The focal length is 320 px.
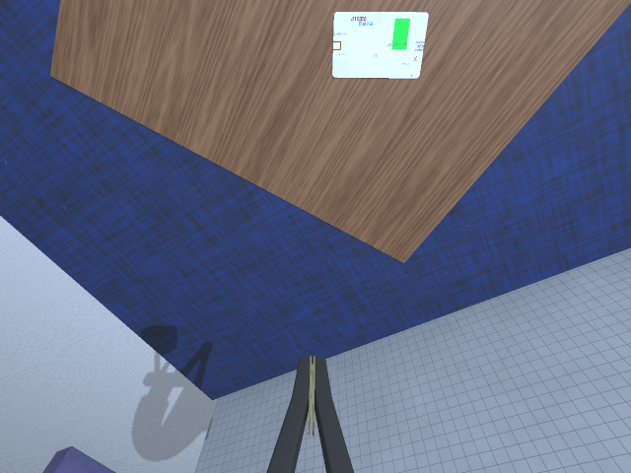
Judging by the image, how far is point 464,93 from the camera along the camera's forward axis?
1.061 ft

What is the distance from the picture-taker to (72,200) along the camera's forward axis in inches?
15.57

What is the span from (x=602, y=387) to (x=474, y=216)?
215 millimetres

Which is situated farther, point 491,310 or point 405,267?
point 491,310

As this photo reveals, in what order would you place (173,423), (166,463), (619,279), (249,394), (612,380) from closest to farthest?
(612,380) → (619,279) → (249,394) → (173,423) → (166,463)

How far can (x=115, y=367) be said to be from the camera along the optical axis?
1.55 meters

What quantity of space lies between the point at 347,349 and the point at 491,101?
39.0 centimetres

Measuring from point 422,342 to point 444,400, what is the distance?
3.69 inches

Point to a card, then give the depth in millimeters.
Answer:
[379,44], 304 millimeters

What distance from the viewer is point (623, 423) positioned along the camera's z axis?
30.0 centimetres

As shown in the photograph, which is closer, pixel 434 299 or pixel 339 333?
pixel 434 299

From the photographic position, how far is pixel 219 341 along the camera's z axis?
1.676 feet

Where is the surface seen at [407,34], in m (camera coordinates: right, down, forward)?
(0.086, -0.189, 0.300)

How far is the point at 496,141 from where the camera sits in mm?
346

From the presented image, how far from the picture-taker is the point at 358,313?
47.4cm

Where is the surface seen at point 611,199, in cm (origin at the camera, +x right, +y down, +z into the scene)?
(34.8, -4.3, 37.6)

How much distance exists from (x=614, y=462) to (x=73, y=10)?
639 mm

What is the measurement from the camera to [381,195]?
0.38 m
